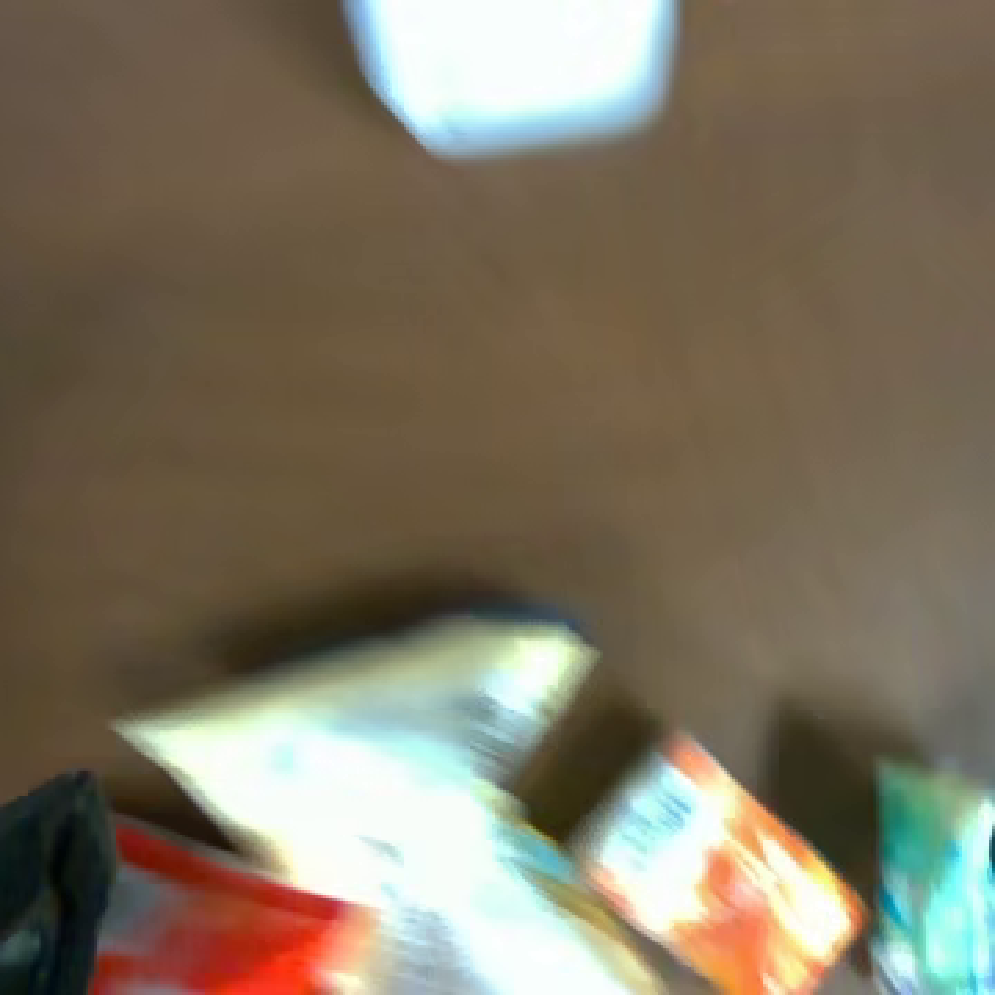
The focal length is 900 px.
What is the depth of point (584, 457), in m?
0.292
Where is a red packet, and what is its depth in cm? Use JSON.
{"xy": [703, 869], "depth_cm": 25.2}
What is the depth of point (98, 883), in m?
0.092
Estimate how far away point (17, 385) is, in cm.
28.8
